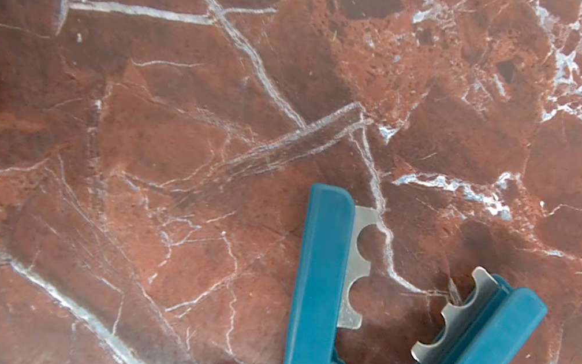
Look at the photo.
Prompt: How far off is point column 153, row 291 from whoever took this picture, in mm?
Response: 158 millimeters from the camera.

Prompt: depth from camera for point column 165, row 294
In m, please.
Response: It's roughly 0.16 meters from the lens.

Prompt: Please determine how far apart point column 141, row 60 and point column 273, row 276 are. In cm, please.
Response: It's about 9 centimeters.

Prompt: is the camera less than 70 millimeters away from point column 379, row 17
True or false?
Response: false

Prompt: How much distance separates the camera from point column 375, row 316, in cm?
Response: Approximately 16 centimeters.

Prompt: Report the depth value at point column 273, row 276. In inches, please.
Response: 6 inches.

